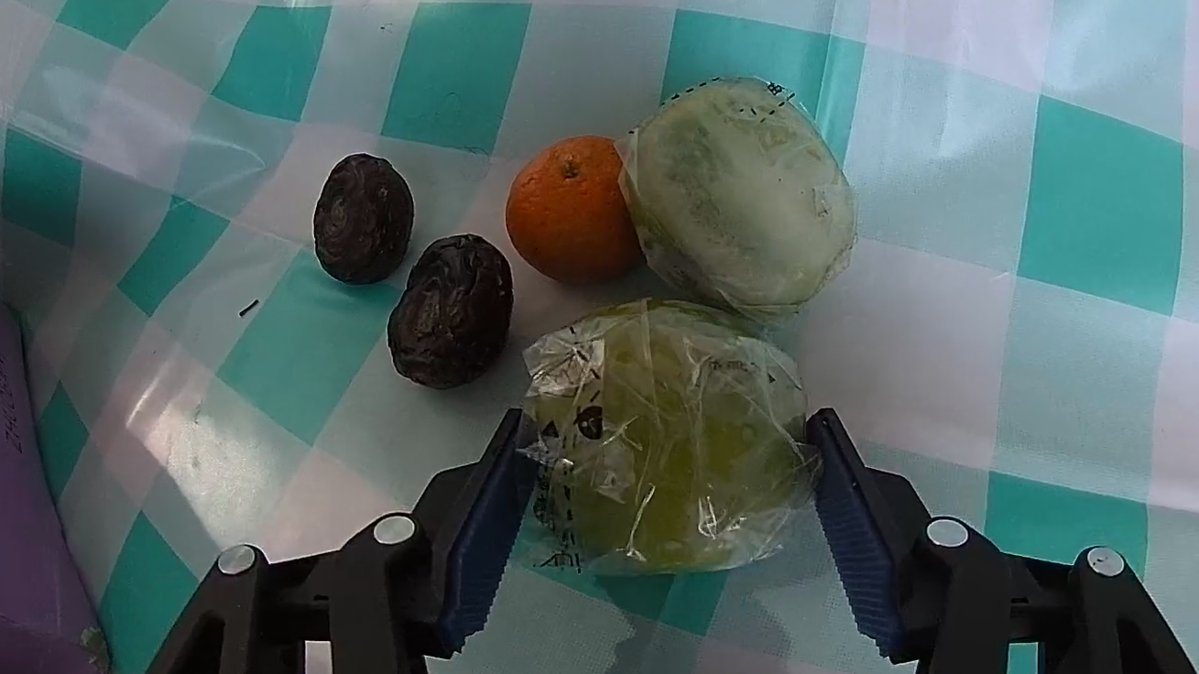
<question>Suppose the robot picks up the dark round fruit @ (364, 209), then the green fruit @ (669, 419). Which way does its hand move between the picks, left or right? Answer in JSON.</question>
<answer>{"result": "right"}</answer>
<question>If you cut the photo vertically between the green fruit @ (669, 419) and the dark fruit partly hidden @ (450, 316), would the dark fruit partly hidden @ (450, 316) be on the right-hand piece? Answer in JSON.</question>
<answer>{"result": "no"}</answer>
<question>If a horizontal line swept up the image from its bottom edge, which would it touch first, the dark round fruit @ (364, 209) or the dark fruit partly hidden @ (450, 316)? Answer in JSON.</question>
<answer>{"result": "the dark fruit partly hidden"}</answer>
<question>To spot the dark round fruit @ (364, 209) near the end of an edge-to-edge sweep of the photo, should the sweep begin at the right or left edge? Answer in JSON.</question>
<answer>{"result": "right"}</answer>
